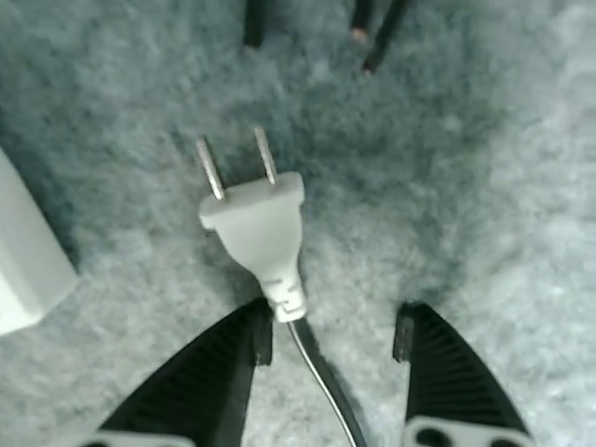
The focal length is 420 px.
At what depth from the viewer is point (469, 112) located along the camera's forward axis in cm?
10.1

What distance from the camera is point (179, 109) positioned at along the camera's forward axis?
0.096 m

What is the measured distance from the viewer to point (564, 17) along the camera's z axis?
0.095 meters

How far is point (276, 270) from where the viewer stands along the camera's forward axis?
0.340 ft

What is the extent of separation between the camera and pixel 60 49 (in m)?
0.091

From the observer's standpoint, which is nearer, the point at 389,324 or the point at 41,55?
the point at 41,55

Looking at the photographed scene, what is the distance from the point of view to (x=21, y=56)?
9.1 centimetres

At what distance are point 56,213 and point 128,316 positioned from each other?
3.2 centimetres

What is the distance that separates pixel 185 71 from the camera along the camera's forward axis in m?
0.094

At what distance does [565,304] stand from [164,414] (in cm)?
11.1

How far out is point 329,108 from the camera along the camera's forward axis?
0.099 meters

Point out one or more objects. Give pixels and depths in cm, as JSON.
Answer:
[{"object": "white socket block", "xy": [29, 261], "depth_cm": 9.3}, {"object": "white two-prong plug", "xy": [256, 223], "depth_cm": 9.8}]

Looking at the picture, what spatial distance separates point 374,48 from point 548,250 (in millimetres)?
72

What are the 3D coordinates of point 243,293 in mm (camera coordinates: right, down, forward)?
(-18, 19, 114)

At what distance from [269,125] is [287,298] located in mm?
44

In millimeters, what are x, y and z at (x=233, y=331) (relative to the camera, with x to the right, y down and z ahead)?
(-19, 26, 101)

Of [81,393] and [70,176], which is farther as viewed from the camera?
[81,393]
